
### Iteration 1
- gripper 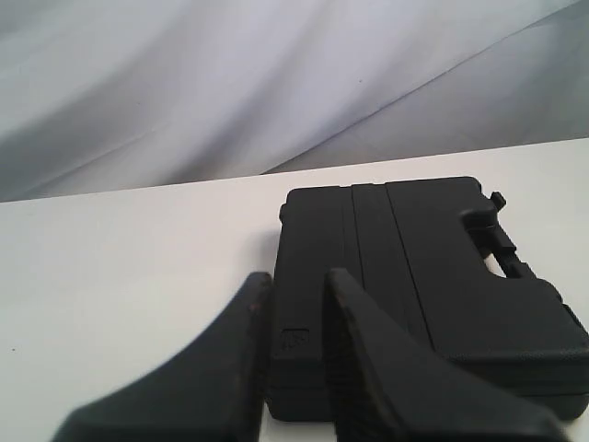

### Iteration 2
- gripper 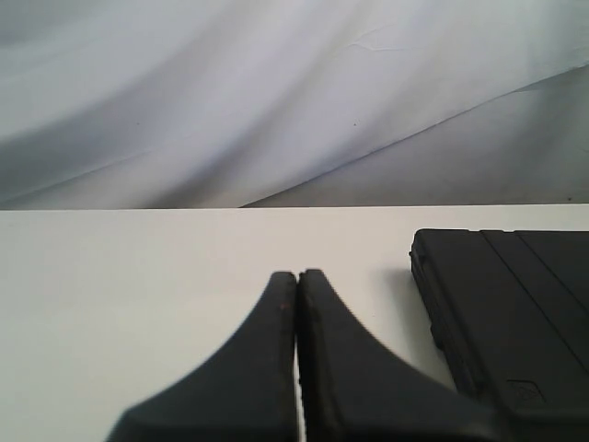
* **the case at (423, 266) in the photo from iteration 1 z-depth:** 0.358 m
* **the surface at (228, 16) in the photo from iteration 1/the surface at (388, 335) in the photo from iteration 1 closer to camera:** the surface at (388, 335) in the photo from iteration 1
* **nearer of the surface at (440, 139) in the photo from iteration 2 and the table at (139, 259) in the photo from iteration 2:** the table at (139, 259) in the photo from iteration 2
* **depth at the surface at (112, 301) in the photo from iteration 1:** 0.464 m
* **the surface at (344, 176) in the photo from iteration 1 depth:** 0.671 m
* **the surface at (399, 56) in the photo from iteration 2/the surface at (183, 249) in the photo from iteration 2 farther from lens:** the surface at (399, 56) in the photo from iteration 2
